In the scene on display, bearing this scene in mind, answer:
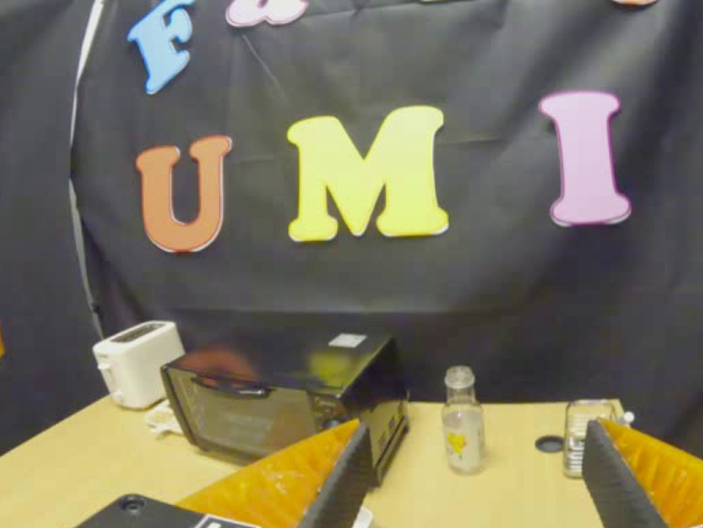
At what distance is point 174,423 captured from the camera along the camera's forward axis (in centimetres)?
79.0

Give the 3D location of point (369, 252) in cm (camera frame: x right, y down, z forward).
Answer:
(3.7, -2.7, 92.0)

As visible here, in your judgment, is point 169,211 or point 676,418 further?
point 169,211

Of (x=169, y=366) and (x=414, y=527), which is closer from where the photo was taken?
(x=414, y=527)

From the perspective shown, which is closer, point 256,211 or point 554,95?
point 554,95

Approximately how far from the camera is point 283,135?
37.37 inches

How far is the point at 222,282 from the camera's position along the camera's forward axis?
1.054 metres

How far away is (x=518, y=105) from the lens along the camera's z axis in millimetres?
769

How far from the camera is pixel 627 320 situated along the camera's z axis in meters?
0.723

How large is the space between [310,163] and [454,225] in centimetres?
35.2

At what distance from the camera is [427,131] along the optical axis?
851mm

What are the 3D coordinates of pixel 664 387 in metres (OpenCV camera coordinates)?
(0.629, 0.302, 0.699)

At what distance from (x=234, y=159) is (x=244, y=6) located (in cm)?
48.0

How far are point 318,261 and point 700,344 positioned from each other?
33.22 inches

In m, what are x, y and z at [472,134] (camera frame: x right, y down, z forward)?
(0.232, -0.298, 0.815)

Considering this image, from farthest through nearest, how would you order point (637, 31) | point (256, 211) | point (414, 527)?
point (256, 211) → point (637, 31) → point (414, 527)

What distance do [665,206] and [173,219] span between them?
1.153 meters

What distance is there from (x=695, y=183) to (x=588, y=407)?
538mm

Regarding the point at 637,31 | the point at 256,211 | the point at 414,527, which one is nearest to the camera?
the point at 414,527

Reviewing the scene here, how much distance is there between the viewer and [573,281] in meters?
0.761

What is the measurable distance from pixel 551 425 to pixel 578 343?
0.221m

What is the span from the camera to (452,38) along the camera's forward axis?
80.4cm

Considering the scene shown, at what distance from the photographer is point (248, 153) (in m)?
0.983
